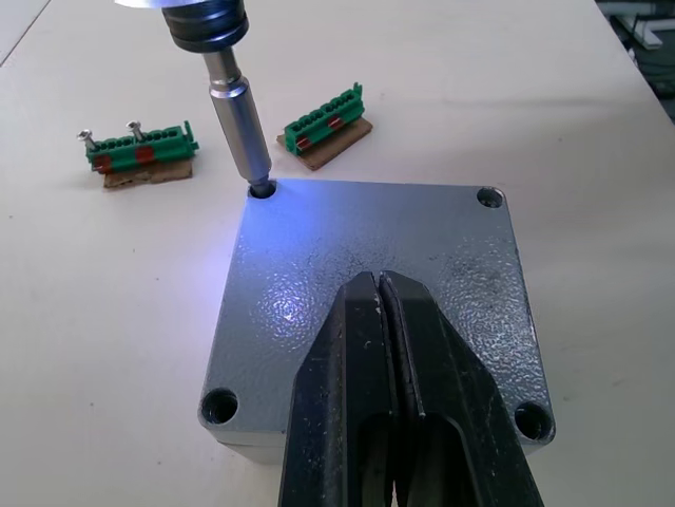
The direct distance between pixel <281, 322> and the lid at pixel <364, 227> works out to 0.036 m.
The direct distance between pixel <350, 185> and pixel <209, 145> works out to 0.107 m.
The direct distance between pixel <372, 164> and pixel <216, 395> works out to 0.136 m.
